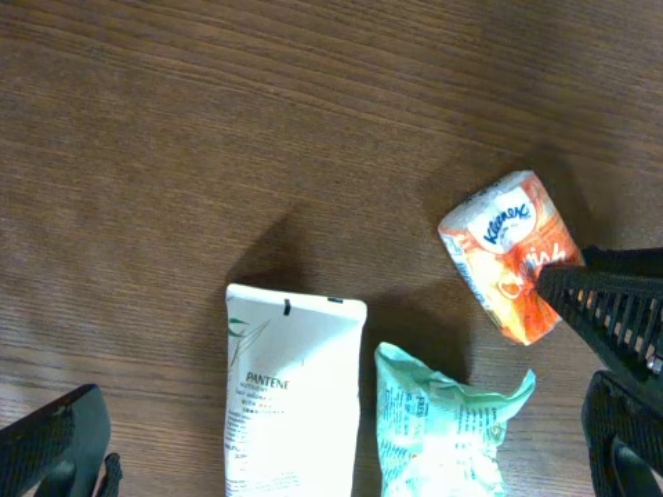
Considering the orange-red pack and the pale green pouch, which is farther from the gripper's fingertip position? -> orange-red pack
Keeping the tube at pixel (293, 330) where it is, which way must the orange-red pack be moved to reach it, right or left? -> left
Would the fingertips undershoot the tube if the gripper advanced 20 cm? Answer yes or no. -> No.
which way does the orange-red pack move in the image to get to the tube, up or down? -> down
